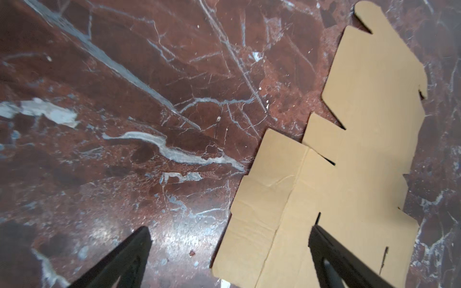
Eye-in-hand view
Question: Is the cardboard at (293, 185) to your left, gripper-wise? Yes or no?
Answer: No

Question: What is the remaining forward travel for the fingers to reach the cardboard at (293, 185) in cm? Digits only.
Answer: 8.0

